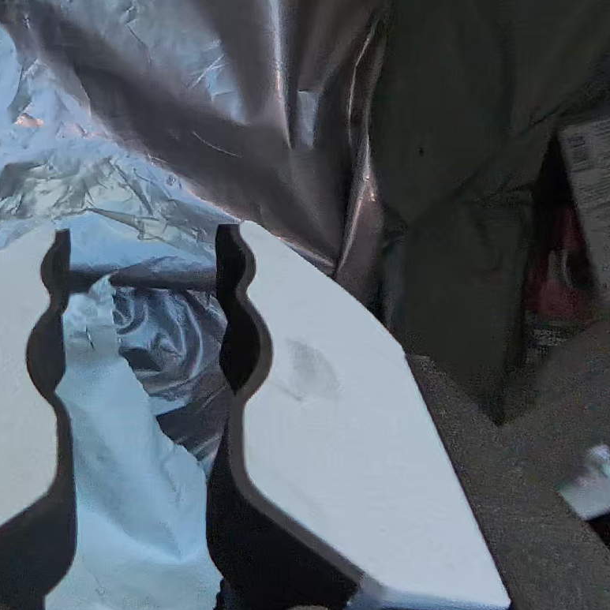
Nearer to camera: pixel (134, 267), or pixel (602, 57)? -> Pixel (134, 267)
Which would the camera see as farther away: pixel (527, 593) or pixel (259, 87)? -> Pixel (259, 87)
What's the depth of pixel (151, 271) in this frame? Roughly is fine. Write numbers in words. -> Thirty centimetres
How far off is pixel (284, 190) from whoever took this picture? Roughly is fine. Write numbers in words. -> Thirty centimetres
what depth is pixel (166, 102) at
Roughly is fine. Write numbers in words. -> Twenty-eight centimetres
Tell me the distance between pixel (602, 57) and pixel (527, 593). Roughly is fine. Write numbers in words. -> Fifty-two centimetres
